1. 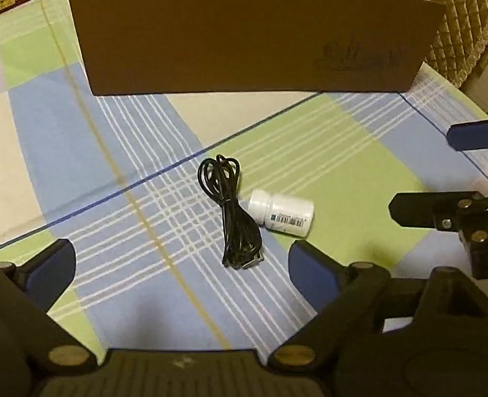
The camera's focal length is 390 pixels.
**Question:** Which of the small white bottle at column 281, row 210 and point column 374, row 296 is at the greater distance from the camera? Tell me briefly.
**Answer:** It's the small white bottle at column 281, row 210.

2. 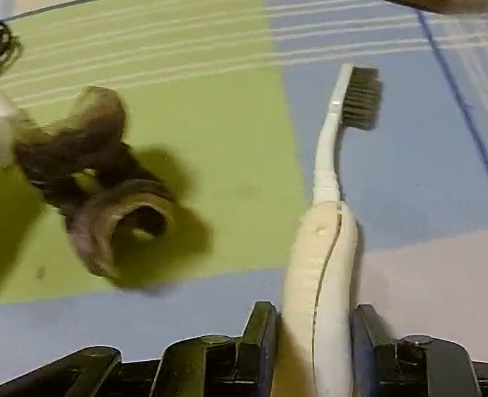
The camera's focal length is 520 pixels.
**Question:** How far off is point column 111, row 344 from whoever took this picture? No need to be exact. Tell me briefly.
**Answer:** Roughly 0.18 meters from the viewpoint.

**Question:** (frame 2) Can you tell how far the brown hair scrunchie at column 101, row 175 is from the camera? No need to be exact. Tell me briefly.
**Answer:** Roughly 0.17 meters from the viewpoint.

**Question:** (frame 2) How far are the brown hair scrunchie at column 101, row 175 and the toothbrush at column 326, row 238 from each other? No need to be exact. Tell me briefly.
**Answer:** That's roughly 0.08 meters.

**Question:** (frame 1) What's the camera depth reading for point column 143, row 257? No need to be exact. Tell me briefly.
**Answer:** Close to 0.27 meters.

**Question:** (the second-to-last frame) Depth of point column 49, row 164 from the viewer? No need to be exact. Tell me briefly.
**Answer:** It's roughly 0.30 meters from the lens.

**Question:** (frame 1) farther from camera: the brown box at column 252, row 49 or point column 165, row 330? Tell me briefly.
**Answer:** Looks like the brown box at column 252, row 49.

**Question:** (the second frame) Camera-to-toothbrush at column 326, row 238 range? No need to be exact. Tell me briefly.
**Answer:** It's about 0.17 meters away.

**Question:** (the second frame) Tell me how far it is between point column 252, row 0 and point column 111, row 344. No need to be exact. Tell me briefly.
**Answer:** About 0.18 meters, straight-line.

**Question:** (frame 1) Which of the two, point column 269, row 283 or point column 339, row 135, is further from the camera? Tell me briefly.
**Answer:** My answer is point column 339, row 135.

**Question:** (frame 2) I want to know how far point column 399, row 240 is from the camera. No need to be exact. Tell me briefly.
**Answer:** 0.18 meters or so.

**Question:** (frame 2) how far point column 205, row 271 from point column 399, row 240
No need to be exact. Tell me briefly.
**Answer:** The distance is about 0.07 meters.

